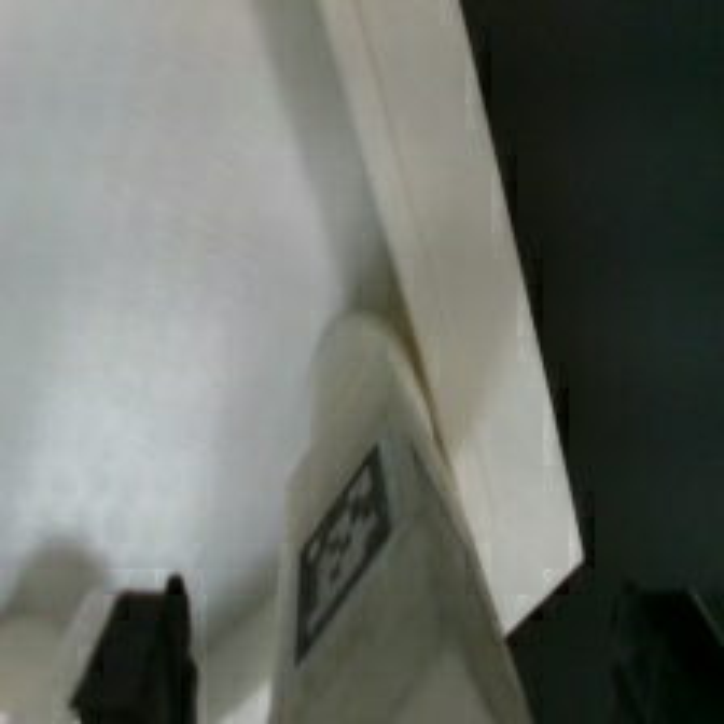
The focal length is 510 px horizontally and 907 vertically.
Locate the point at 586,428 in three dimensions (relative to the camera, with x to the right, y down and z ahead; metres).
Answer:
(0.072, 0.013, 0.168)

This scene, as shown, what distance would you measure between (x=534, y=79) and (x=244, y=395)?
0.10 m

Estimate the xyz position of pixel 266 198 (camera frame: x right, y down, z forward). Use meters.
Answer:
(-0.028, -0.025, 0.143)

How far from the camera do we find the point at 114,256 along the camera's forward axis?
0.14m

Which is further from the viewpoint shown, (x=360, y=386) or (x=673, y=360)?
(x=673, y=360)

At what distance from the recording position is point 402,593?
0.07m

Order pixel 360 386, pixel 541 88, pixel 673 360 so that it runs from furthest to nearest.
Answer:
pixel 673 360
pixel 541 88
pixel 360 386

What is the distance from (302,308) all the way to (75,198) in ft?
0.20

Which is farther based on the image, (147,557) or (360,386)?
(147,557)

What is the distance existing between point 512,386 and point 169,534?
10.4 cm

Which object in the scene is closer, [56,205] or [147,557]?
[56,205]

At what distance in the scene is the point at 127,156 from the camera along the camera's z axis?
0.14 metres

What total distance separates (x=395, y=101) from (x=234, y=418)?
0.239ft

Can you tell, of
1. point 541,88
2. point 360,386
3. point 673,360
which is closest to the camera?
point 360,386

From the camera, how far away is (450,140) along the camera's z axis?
11.9cm

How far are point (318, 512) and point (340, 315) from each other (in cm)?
5.3

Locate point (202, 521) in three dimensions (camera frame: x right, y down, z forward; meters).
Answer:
(-0.051, 0.029, 0.157)

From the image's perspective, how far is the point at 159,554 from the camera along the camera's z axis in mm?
158

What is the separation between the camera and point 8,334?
14.1cm

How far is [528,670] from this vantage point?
18.3cm

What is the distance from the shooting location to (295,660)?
83 millimetres

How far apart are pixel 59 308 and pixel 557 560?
144mm

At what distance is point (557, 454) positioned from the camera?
0.14m
